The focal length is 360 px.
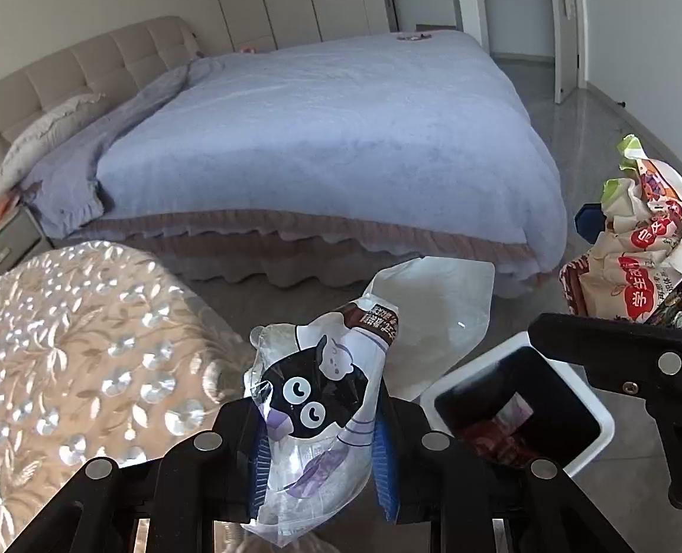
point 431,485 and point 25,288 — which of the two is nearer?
point 431,485

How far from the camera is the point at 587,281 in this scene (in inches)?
3.89

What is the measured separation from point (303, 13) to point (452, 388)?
3.273 metres

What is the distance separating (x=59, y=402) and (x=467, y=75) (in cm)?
100.7

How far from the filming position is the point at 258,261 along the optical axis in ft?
3.253

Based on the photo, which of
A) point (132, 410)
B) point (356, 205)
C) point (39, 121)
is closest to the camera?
point (132, 410)

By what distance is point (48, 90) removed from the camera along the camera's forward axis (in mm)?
1234

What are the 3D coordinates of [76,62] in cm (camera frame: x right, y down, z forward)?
(-145.3, -123.2, 137.0)

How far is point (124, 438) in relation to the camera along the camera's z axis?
0.563 ft

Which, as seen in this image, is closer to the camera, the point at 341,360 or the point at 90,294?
the point at 341,360

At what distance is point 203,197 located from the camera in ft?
2.848

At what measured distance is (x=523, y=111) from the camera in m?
0.701

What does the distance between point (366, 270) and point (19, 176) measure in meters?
1.439

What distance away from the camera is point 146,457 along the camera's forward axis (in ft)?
0.525

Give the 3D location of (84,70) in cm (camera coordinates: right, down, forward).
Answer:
(-141.8, -119.1, 143.0)

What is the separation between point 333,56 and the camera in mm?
1282

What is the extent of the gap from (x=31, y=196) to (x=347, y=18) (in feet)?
8.918

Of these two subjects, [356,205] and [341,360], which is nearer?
[341,360]

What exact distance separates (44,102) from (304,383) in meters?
2.081

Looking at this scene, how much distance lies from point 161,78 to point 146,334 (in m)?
1.897

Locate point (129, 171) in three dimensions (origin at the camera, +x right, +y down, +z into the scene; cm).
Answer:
(-59.4, -30.5, 87.9)

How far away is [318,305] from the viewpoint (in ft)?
3.174

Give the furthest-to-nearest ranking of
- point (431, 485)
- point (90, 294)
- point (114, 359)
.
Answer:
point (90, 294) > point (114, 359) > point (431, 485)
